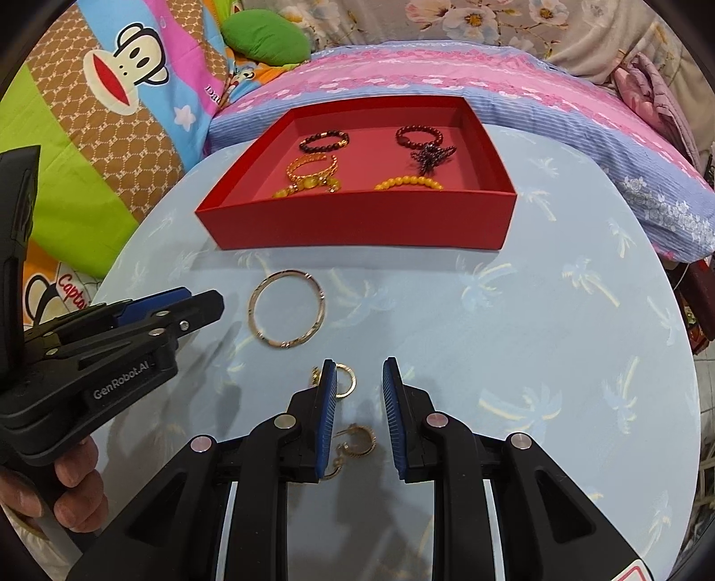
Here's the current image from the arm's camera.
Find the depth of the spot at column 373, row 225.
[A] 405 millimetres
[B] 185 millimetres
B
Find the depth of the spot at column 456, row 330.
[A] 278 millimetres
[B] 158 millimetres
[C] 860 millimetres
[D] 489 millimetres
B
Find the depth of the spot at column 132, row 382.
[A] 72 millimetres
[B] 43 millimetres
A
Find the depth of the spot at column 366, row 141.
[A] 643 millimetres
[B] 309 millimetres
B
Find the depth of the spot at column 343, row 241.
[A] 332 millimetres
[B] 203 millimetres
B
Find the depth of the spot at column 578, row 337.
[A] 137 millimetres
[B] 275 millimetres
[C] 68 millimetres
A
